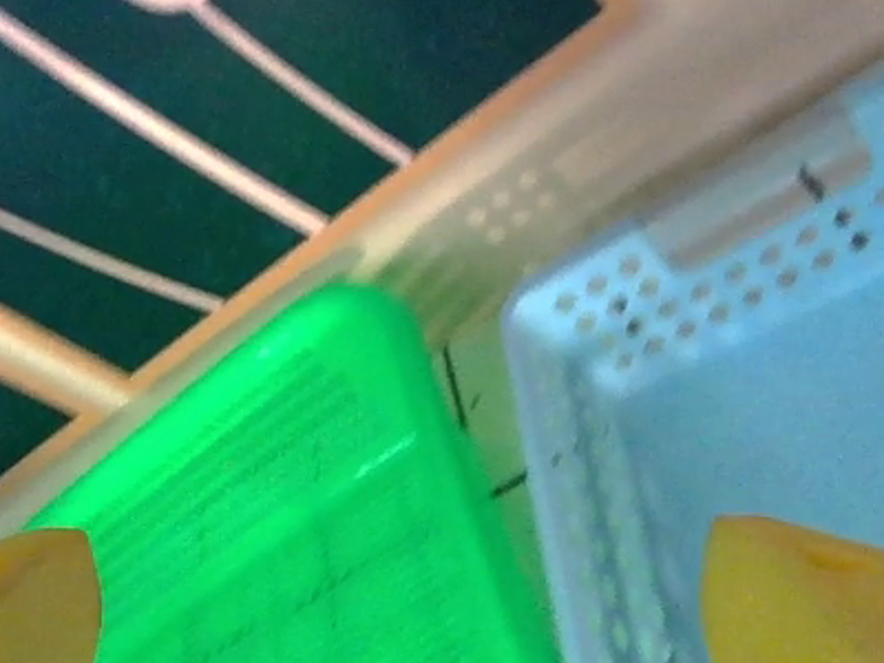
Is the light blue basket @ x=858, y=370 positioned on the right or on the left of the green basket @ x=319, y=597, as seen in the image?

Right.

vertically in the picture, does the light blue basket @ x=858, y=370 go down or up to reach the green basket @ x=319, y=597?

Down.

